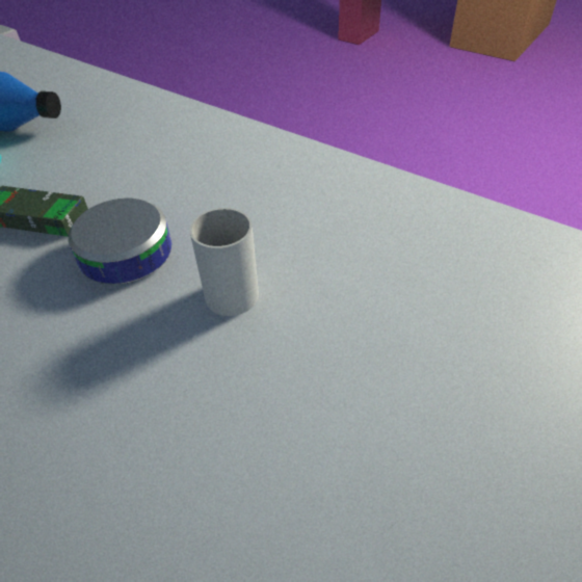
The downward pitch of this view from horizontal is 47 degrees.
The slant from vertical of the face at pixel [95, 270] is 0 degrees.
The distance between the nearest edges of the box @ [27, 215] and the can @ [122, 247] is 24 mm.
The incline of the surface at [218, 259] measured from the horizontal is 89 degrees.
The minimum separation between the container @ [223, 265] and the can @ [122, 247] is 50 mm.
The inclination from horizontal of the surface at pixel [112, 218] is 0 degrees.
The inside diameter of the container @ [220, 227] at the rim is 43 mm.
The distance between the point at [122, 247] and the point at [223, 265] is 106 mm.
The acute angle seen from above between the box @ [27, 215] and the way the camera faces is 75 degrees.
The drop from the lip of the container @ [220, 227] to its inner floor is 70 mm.
